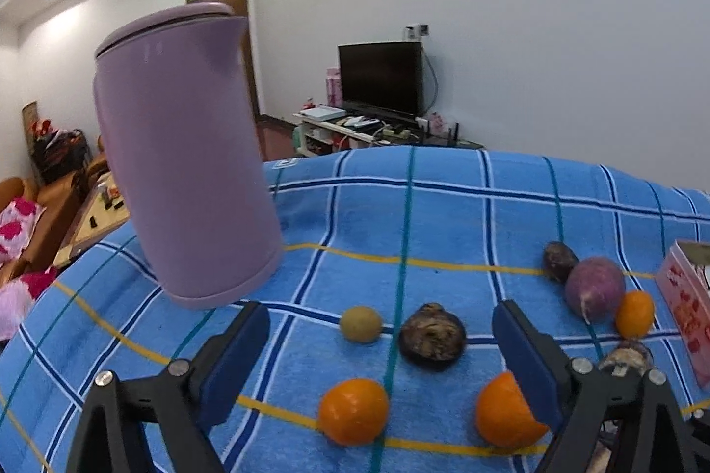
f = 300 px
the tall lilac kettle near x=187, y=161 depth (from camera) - 16.8 cm
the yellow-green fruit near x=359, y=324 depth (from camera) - 18.5 cm
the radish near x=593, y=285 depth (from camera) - 17.3 cm
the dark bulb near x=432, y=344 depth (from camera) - 16.6 cm
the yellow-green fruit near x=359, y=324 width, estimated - 2.9 cm
